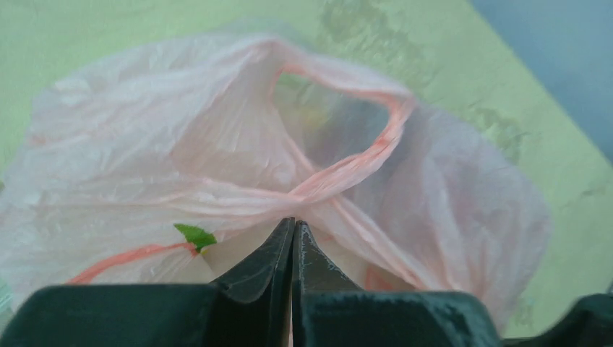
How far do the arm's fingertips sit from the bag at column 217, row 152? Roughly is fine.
Something like 14 cm.

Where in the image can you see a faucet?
I can't answer that: there isn't a faucet in the photo.

